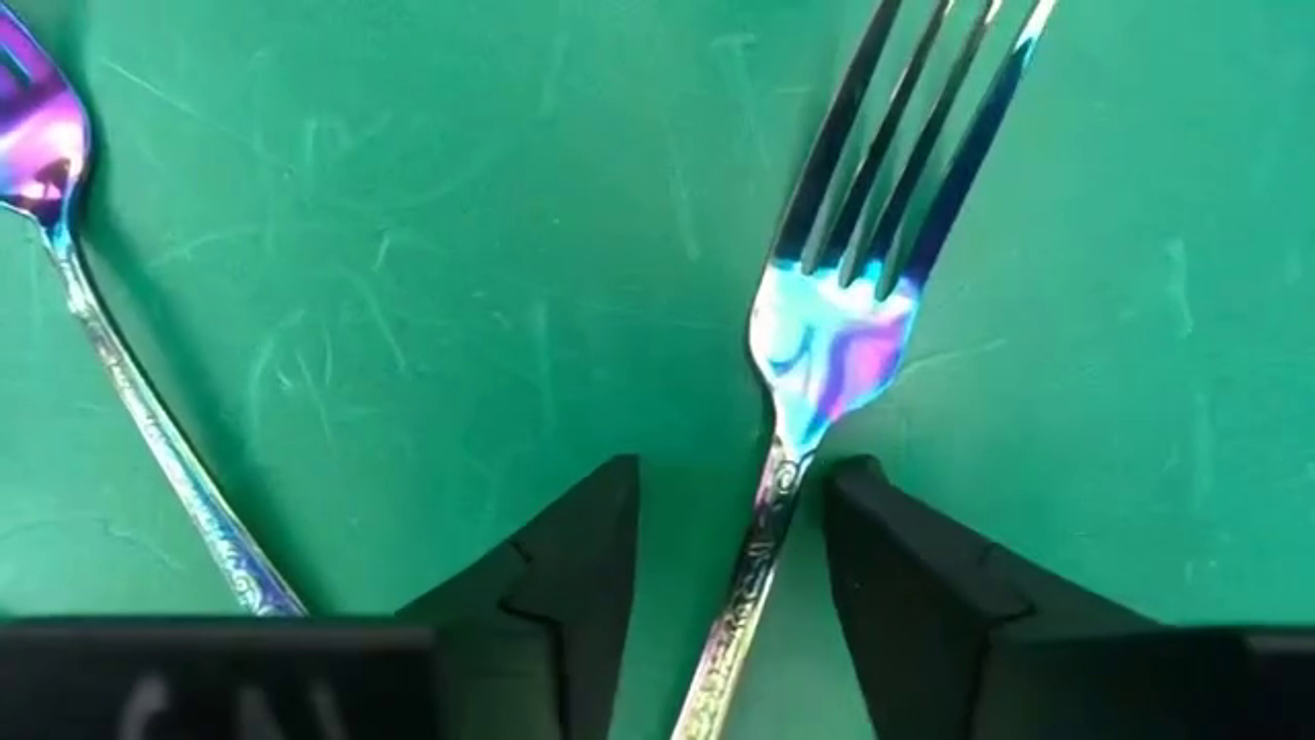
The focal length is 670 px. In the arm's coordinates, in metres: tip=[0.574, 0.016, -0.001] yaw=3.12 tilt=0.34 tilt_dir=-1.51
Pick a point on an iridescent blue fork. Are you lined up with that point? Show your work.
Iridescent blue fork: pixel (843, 352)
Where the gripper would land: (733, 489)
Error right in the picture ≈ 0.016 m
Error up in the picture ≈ 0.022 m
Picture right, in the arm's axes = (cos(yaw), sin(yaw)) = (cos(3.12), sin(3.12)) = (-1.000, 0.022)
Picture up, in the arm's axes = (-sin(yaw), cos(yaw)) = (-0.022, -1.000)
Move = error right × picture right + error up × picture up = 0.016 × (-1.000, 0.022) + 0.022 × (-0.022, -1.000) = (-0.016, -0.022) m
Target = tip + move = (0.574, 0.016) + (-0.016, -0.022) = (0.558, -0.006) m
Distance to move = √((-0.016)² + (-0.022)²) = 0.027 m
Lined up (within 0.02 m)? 0.027 ≥ 0.02, so no
